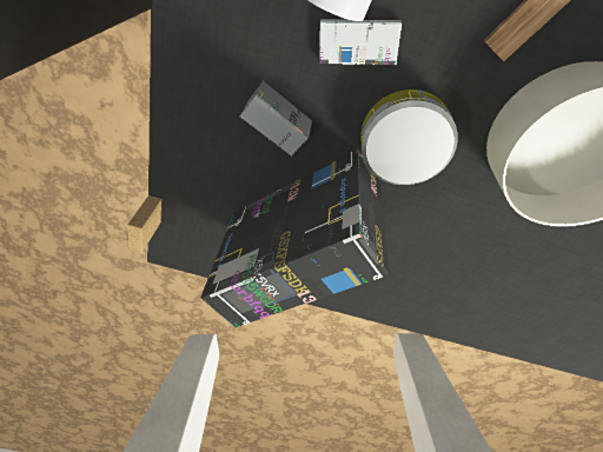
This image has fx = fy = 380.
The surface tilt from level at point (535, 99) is 89°.
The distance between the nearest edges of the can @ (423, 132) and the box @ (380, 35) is 2.5 cm.
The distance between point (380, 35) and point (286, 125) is 10.6 cm.
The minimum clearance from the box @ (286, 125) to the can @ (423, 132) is 4.9 cm.
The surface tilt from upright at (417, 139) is 90°.
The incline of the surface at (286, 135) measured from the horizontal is 0°.
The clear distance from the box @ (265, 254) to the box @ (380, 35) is 8.6 cm.
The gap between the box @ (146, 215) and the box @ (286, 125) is 17.1 cm.
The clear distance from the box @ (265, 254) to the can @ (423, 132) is 0.6 cm.
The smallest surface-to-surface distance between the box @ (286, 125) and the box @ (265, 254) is 4.2 cm.
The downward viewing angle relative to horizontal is 50°.
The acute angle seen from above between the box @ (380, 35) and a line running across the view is 1°.
